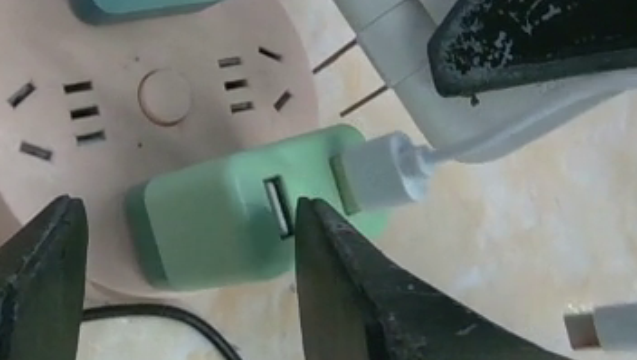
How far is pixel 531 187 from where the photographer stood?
329 millimetres

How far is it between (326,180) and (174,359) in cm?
8.5

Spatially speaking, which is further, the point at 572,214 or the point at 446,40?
the point at 572,214

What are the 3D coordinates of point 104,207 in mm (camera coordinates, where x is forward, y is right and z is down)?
(183, -52, 7)

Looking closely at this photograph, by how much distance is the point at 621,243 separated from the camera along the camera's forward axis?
361 millimetres

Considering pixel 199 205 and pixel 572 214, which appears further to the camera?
pixel 572 214

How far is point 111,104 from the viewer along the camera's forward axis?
0.188 metres

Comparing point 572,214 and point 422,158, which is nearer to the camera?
point 422,158

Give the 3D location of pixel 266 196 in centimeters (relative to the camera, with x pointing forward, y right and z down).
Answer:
(15.7, -1.1, 0.3)

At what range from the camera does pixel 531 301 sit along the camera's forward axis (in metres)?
0.318

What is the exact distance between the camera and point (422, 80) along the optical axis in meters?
0.171

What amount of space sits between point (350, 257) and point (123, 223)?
3.46 inches

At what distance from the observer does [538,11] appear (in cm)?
15.5

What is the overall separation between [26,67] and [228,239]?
2.55 inches

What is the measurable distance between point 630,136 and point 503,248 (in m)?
0.107

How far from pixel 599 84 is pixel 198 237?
8.5cm

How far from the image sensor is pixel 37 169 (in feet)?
0.571

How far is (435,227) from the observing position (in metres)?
0.292

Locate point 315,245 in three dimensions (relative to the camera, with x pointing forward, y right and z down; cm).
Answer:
(12.6, -0.1, 1.0)

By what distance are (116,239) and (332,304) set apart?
0.089 meters

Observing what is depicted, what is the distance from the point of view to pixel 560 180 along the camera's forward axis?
34.2 cm
